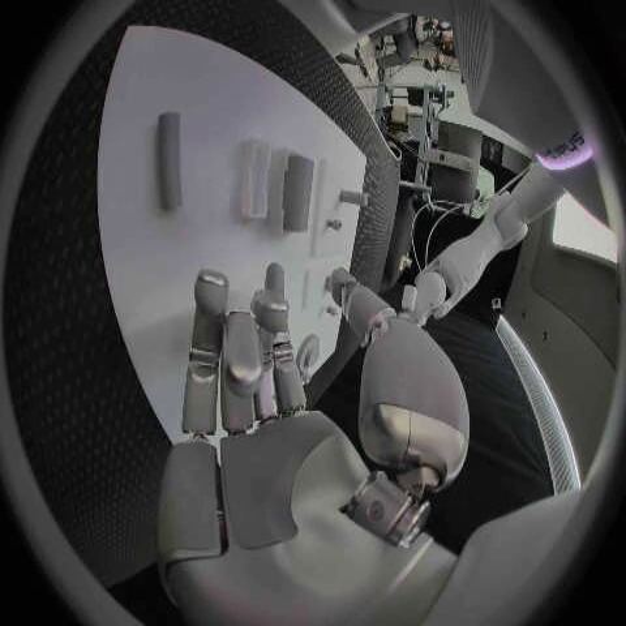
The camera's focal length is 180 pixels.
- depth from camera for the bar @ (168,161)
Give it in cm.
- Estimated at 7.0 centimetres.
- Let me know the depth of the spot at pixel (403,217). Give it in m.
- Maybe 1.136 metres.
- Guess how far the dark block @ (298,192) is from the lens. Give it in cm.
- The dark block @ (298,192) sits about 14.7 centimetres away.
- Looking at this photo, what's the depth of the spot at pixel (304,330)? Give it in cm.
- Roughly 29.0 centimetres.
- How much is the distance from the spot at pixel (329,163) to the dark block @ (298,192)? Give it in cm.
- They're about 10.5 centimetres apart.
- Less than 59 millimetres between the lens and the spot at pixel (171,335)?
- no
